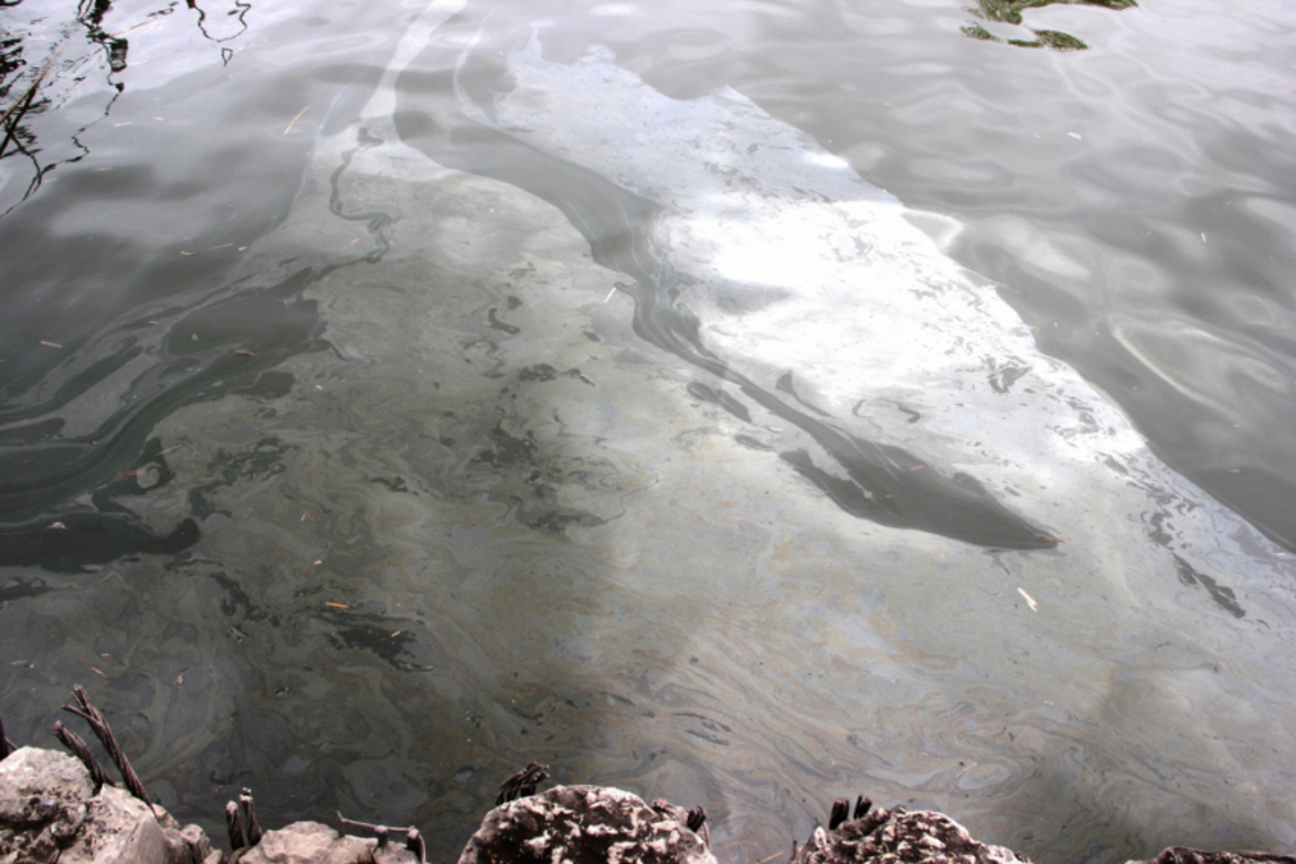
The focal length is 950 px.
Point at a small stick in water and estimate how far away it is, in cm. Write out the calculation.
Position in the image: (107, 742)
Edge pixels: (72, 688), (156, 814)
Span in the image = √((156 − 72)² + (814 − 688)²) = 151 px
Real span ≈ 18.0 cm
Depth = focal length × real span / span in the image = 950 × 18.0 / 151 = 113.2 cm
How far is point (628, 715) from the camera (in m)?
1.45
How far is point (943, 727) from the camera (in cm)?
146.0
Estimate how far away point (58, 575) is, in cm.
158.0
